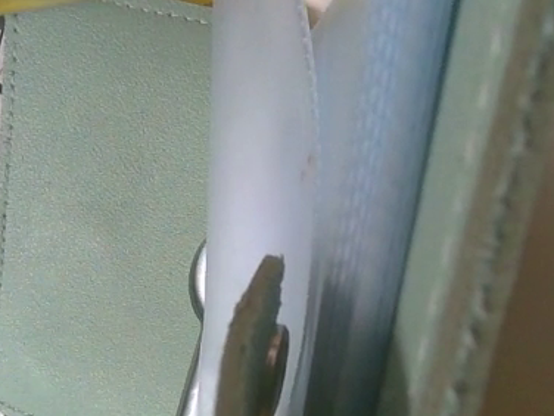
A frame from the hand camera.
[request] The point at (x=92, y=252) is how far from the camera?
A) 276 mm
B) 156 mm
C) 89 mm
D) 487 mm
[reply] B
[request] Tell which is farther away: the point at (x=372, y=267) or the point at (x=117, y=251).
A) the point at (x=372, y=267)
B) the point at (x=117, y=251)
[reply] B
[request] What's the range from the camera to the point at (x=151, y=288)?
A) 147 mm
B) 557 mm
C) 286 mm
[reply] A
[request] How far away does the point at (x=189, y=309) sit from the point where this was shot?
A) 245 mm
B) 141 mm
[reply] B
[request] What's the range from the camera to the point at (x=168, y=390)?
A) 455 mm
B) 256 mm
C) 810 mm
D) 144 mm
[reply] D
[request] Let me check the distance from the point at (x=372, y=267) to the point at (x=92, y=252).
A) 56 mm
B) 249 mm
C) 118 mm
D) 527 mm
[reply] C
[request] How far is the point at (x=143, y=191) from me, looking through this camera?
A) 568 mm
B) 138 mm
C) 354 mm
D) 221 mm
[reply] B
